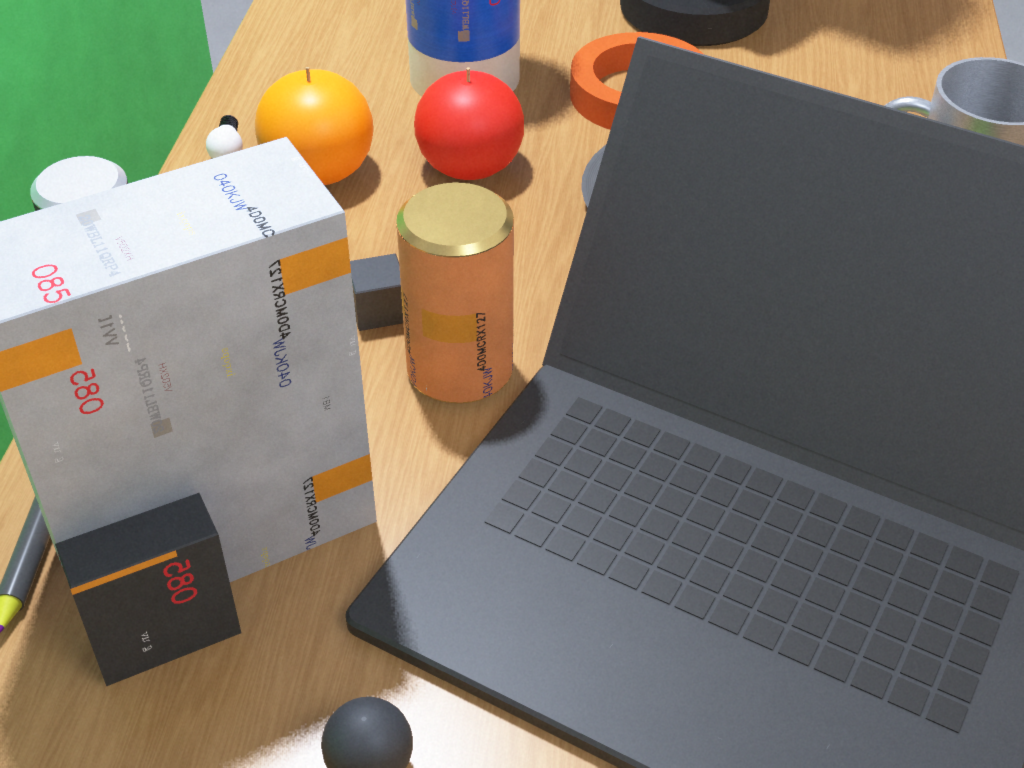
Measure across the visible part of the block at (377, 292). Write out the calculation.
Actual size ≈ 4.4 cm
Opposite edges: (374, 257), (381, 326)
Size in pixels = √((381 − 374)² + (326 − 257)²) = 69 px
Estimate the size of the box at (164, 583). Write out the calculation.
Actual size ≈ 7.1 cm
Opposite edges: (80, 615), (224, 561)
Size in pixels = √((224 − 80)² + (615 − 561)²) = 154 px
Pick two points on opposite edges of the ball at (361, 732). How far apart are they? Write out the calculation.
Actual size ≈ 4.0 cm
Opposite edges: (323, 732), (411, 732)
Size in pixels = 411 − 323 = 88 px
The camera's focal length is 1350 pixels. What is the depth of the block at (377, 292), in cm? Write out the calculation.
Depth = focal length × actual size ÷ size in pixels = 1350 × 4.4 ÷ 69 = 86.1 cm
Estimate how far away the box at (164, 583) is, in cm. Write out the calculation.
Depth = focal length × actual size ÷ size in pixels = 1350 × 7.1 ÷ 154 = 62.2 cm
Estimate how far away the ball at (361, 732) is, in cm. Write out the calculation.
Depth = focal length × actual size ÷ size in pixels = 1350 × 4.0 ÷ 88 = 61.4 cm
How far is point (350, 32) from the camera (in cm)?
113.4
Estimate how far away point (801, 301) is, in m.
0.757
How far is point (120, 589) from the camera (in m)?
0.636
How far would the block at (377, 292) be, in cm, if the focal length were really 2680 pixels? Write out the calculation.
Depth = focal length × actual size ÷ size in pixels = 2680 × 4.4 ÷ 69 = 170.9 cm
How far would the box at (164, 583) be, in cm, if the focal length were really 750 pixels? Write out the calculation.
Depth = focal length × actual size ÷ size in pixels = 750 × 7.1 ÷ 154 = 34.6 cm
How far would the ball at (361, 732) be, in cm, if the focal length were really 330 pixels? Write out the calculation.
Depth = focal length × actual size ÷ size in pixels = 330 × 4.0 ÷ 88 = 15.0 cm
